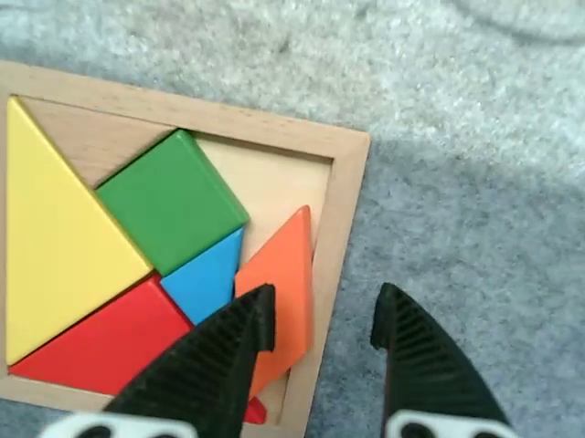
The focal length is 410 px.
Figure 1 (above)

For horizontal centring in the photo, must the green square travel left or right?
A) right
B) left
A)
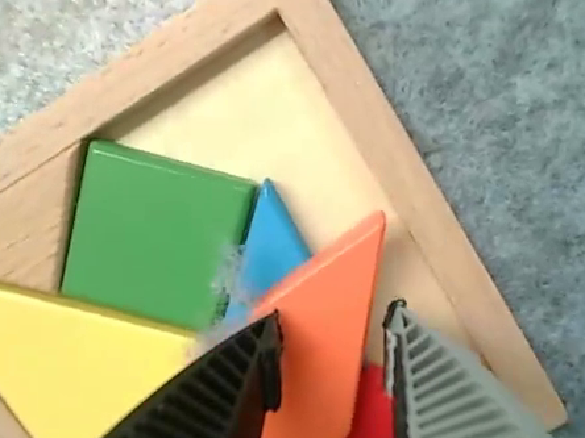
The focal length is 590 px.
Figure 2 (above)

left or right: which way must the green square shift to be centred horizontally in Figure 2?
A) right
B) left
A)
